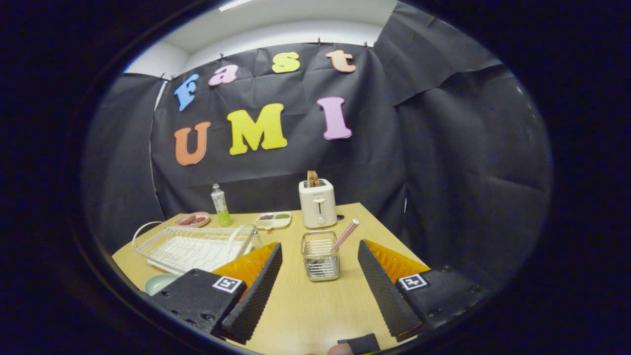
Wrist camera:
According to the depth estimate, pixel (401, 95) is 75 centimeters from the camera.
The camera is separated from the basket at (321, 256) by 27 centimeters.
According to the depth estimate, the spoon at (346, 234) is 26 centimeters from the camera.
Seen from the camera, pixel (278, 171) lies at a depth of 86 centimeters.
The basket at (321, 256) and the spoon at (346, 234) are 7 centimeters apart.
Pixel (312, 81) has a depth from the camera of 82 centimeters.
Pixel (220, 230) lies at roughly 41 centimeters from the camera.
